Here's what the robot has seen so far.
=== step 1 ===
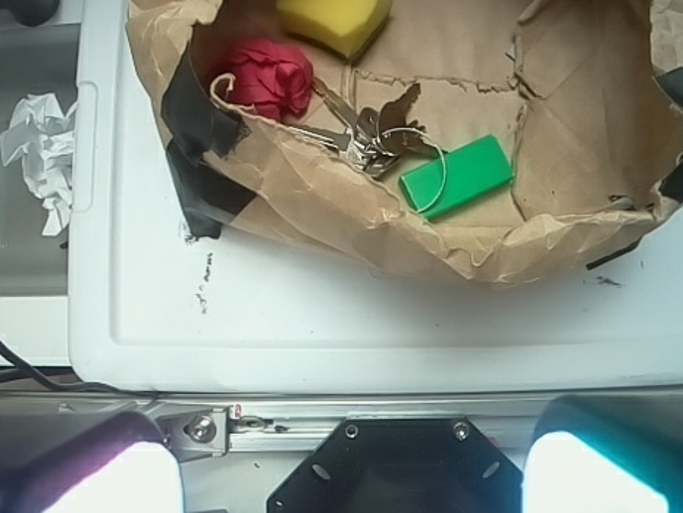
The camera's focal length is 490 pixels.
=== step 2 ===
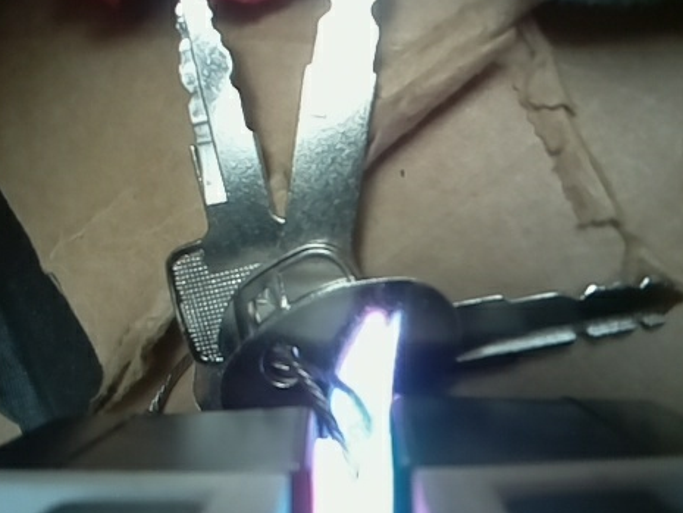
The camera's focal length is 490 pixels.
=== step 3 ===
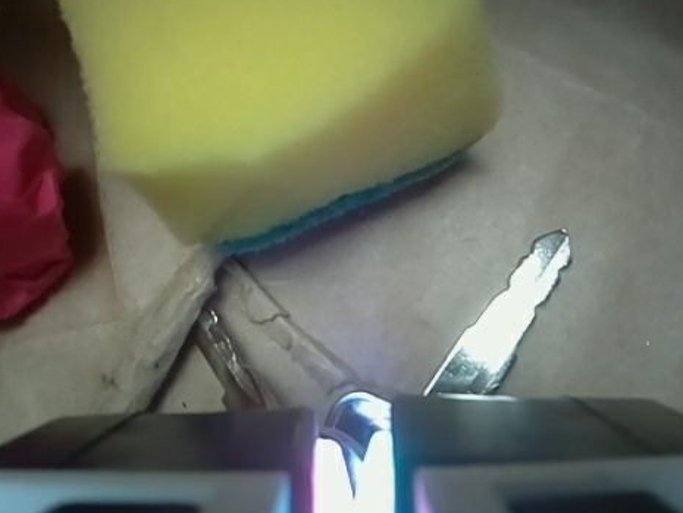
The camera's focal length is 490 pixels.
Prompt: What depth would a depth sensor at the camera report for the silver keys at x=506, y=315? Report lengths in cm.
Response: ~7.7 centimeters

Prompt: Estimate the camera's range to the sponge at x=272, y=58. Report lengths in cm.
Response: ~5.2 centimeters

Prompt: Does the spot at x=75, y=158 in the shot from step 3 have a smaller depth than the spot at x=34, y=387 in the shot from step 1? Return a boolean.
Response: True

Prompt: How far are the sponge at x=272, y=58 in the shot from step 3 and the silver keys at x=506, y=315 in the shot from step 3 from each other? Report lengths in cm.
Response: ~5.2 centimeters

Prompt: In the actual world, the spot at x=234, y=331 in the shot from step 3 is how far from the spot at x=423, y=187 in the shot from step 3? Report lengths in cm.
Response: ~4.0 centimeters

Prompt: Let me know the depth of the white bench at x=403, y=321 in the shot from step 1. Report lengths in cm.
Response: ~28.4 centimeters

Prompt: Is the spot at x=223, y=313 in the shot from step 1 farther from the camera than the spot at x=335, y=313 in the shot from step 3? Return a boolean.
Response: True

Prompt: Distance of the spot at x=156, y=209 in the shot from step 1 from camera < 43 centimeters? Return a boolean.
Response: True

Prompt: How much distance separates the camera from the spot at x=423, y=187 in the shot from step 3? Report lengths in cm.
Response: ~8.2 centimeters

